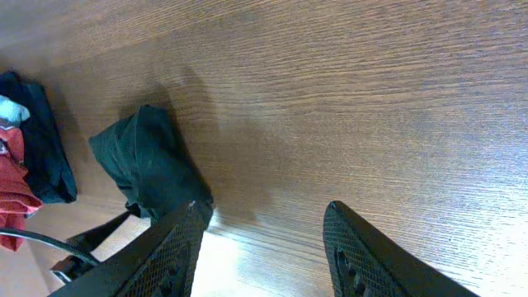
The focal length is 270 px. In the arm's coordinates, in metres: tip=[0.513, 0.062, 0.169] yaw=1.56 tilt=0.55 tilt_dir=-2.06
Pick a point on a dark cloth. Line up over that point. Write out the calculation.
Dark cloth: at (140, 152)
Where the gripper would land: (355, 154)
Offset right in the picture ≈ -0.228 m
Offset up in the picture ≈ -0.011 m
Picture right, in the arm's axes = (cos(yaw), sin(yaw)) = (cos(1.56), sin(1.56)) = (0.011, 1.000)
Picture up, in the arm's axes = (-sin(yaw), cos(yaw)) = (-1.000, 0.011)
Move = offset right * picture right + offset up * picture up = -0.228 * (0.011, 1.000) + (-0.011) * (-1.000, 0.011) = (0.008, -0.228) m
New position = tip + move = (0.513, 0.062) + (0.008, -0.228) = (0.521, -0.166) m
Distance to move = sqrt(0.008^2 + (-0.228)^2) = 0.228 m
Lined up to begin with (within 0.02 m)? 0.228 >= 0.02, so no
